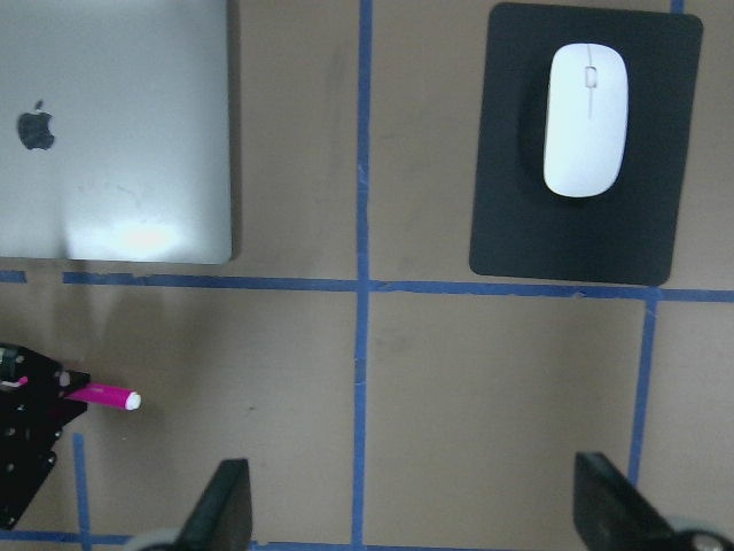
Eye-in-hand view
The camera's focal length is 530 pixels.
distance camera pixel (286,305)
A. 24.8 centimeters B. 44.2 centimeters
B.
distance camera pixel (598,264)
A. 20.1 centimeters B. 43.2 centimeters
B.
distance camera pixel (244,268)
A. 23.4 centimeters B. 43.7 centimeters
B.
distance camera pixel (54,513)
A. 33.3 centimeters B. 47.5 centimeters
B.
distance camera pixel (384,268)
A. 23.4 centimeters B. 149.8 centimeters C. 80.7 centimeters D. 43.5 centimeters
D.
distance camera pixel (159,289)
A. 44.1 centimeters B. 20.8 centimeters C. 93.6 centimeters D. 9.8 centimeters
A.
